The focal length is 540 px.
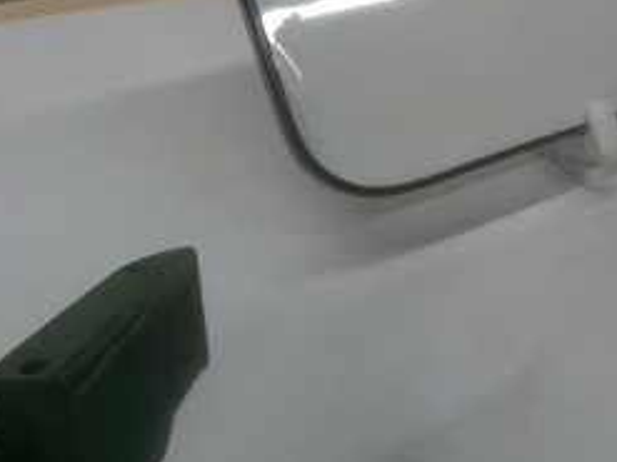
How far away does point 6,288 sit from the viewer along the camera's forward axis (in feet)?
0.688

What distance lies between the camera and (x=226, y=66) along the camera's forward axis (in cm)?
30.8

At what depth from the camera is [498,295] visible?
7.21 inches

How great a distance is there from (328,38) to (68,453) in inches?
5.85

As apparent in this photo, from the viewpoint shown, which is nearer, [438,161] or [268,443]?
[268,443]

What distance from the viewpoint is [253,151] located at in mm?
253

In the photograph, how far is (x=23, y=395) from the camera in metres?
0.063

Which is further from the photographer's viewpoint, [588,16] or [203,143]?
[203,143]

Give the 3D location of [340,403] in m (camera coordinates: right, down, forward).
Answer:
(0.010, 0.052, 0.163)

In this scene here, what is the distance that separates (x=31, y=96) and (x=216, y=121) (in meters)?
0.100

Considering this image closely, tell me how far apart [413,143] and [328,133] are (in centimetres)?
3.0

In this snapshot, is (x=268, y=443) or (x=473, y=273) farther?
(x=473, y=273)

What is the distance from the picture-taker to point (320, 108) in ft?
0.589

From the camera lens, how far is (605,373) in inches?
6.22

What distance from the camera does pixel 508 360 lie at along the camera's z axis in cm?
16.5

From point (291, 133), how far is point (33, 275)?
0.109 meters

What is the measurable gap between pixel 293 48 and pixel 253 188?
2.88 inches

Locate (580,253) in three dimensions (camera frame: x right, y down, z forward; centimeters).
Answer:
(10.3, 0.8, 19.2)

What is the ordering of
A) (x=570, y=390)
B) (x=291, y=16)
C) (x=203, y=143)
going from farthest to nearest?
1. (x=203, y=143)
2. (x=291, y=16)
3. (x=570, y=390)

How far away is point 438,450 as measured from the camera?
0.489ft

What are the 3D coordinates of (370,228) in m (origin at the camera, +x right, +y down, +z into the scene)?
(0.025, -0.001, 0.212)

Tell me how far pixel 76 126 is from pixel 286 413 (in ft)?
0.607

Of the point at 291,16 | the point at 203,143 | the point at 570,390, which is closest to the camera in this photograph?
the point at 570,390
